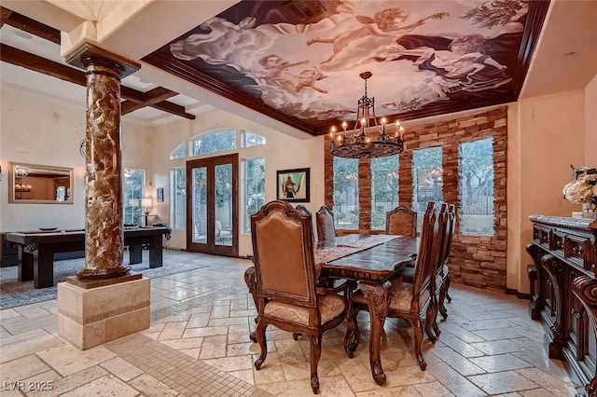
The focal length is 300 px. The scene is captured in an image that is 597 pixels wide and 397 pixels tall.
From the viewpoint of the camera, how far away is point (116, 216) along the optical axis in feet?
8.89

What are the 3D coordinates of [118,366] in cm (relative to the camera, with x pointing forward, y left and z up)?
(218, 132, -123)

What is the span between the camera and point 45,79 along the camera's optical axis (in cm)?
571

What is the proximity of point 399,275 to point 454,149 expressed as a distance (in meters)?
2.94

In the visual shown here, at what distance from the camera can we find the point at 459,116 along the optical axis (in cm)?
462

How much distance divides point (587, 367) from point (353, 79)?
10.7 feet

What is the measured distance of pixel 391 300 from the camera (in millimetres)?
2246

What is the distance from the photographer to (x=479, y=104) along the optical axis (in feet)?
14.0

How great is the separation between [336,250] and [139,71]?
107 inches

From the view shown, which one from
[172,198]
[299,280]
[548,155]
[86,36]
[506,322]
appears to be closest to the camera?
[299,280]

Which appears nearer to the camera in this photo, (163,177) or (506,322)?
(506,322)

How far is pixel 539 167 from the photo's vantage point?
3803 mm

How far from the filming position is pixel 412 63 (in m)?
3.23

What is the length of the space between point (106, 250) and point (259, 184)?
4.31 metres

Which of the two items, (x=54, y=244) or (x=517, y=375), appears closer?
(x=517, y=375)

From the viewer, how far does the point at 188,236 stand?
7.88m

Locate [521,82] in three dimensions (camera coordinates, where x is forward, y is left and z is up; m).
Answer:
(3.52, -2.63, 1.37)

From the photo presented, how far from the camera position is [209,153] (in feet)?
25.0

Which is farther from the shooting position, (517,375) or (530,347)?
(530,347)

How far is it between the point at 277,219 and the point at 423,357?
1621mm

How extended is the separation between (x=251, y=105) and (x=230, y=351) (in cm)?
322

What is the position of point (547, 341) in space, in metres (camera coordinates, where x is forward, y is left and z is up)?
(2.47, -2.06, -1.19)

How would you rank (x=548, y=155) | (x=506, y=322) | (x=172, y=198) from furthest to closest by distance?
(x=172, y=198) → (x=548, y=155) → (x=506, y=322)
